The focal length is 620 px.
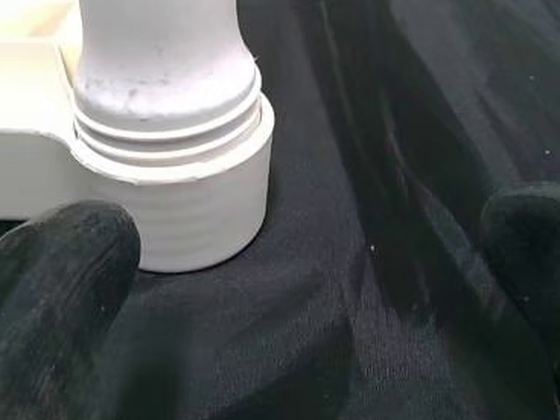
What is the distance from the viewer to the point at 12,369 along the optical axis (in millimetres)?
64

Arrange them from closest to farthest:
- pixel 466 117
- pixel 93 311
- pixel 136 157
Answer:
pixel 93 311 < pixel 136 157 < pixel 466 117

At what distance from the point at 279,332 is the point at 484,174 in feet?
0.30

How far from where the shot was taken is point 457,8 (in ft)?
1.01

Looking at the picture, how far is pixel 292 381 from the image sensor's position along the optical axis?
151 mm

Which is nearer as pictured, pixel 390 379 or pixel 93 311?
pixel 93 311

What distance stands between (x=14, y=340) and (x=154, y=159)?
8.9cm

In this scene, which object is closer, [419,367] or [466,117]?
[419,367]

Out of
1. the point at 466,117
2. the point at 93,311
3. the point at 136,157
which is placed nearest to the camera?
the point at 93,311

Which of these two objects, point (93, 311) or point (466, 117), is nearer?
point (93, 311)

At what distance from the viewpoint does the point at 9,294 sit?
69 mm

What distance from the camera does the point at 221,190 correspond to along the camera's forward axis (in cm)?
16.0

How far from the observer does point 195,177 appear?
153 millimetres

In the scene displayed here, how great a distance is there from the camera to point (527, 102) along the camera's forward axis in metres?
0.24

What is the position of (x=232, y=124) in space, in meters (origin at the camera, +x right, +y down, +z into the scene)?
(-0.012, -0.022, 0.154)

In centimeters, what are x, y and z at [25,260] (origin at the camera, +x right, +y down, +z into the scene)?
(-3.1, 0.6, 7.4)

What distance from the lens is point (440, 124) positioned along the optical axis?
227mm

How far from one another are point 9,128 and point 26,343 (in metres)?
0.11

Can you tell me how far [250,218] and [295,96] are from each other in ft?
0.31

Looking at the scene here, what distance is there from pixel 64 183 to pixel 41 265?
10.5 cm

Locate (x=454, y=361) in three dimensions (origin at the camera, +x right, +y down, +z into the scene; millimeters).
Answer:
(42, 37, 156)

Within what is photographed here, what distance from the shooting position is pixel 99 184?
15.7 centimetres

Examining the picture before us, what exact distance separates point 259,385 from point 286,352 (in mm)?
12
